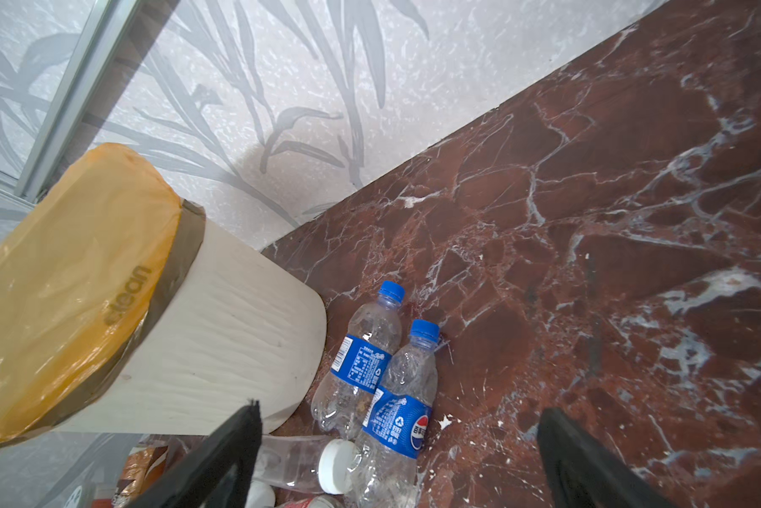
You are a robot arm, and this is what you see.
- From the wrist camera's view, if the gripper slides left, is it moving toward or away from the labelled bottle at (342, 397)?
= toward
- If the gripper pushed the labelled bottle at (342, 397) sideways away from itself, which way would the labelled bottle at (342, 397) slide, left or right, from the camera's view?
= left
